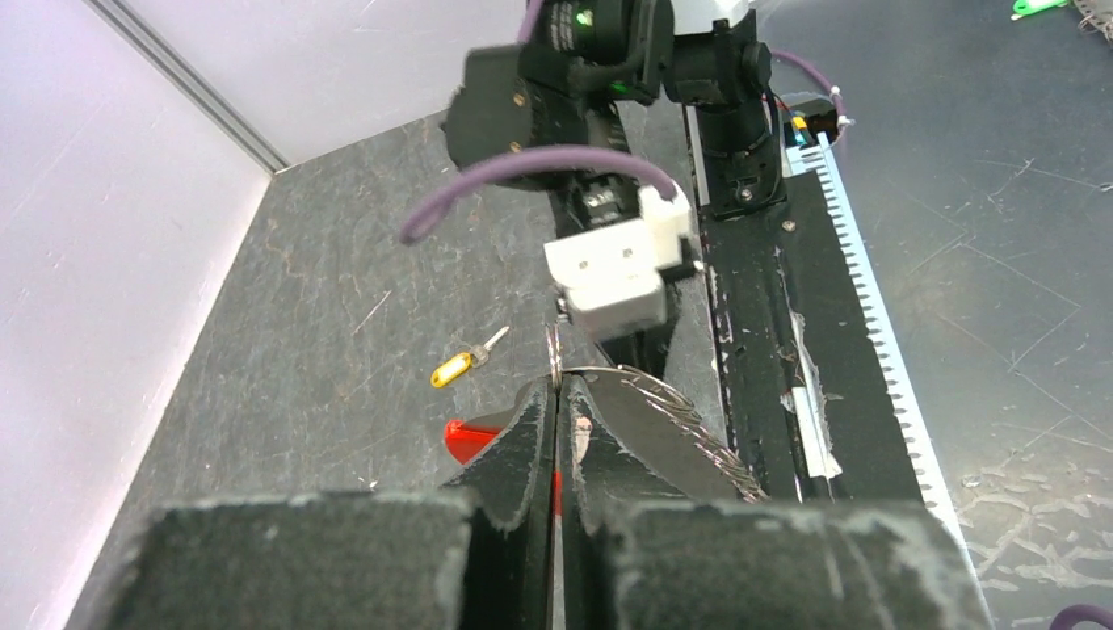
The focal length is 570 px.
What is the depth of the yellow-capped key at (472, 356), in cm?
57.0
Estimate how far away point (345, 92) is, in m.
0.898
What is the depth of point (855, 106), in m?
0.556
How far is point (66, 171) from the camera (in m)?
0.710
